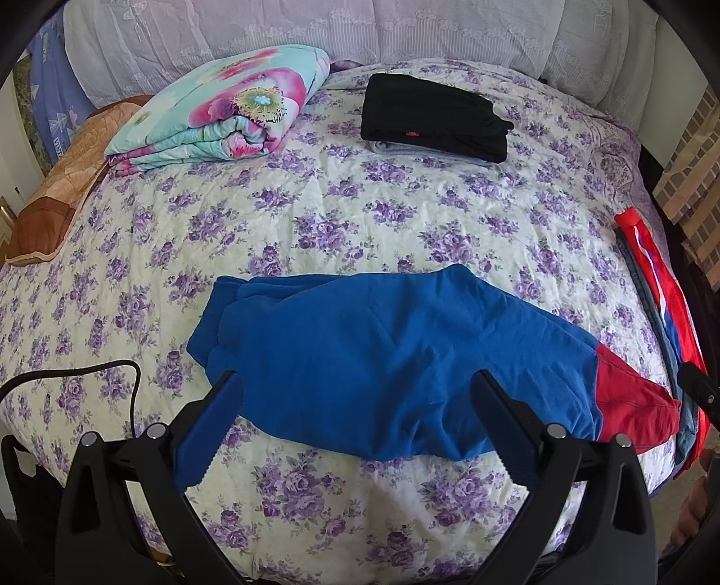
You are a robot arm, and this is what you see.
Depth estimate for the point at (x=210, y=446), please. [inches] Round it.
3
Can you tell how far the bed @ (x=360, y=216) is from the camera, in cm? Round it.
34
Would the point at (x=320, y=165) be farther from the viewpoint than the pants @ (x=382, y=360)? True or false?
True.
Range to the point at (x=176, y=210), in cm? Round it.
33
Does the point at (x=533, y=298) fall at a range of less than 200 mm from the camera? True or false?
False.
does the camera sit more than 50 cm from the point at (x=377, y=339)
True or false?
False.
